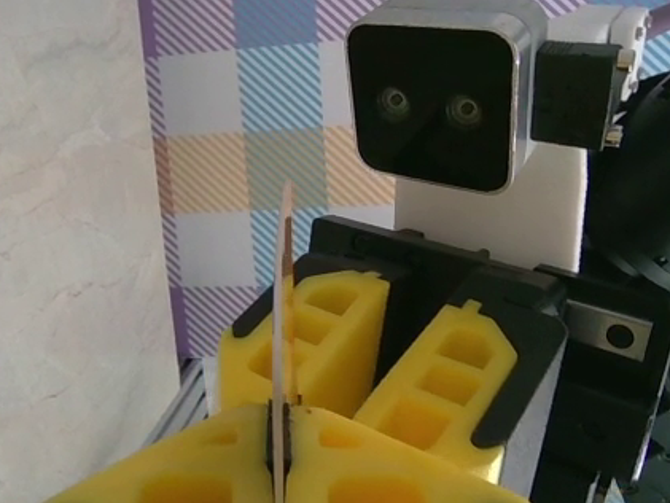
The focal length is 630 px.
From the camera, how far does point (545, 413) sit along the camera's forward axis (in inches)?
5.17

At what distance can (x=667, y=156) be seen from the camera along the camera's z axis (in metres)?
0.202

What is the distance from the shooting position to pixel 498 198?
169 millimetres

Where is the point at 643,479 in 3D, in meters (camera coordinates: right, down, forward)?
(0.112, 0.083, 0.246)

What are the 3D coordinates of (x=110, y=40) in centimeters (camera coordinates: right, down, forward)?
(-19.2, -18.1, 50.9)

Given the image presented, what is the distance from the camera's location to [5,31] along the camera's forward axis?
36.2 cm

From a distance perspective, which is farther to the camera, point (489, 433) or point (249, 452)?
point (489, 433)

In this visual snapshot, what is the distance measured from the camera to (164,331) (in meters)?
0.631

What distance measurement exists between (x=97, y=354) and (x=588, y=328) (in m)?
0.413

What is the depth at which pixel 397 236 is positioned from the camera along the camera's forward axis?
17.3 cm

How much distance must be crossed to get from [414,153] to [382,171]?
1.1cm

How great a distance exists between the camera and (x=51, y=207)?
0.416 m

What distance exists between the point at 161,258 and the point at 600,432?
1.709ft

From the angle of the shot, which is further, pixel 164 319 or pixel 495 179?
pixel 164 319

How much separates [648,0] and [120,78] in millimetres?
504

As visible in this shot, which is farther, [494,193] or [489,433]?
[494,193]

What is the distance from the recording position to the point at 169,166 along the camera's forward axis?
68.5cm
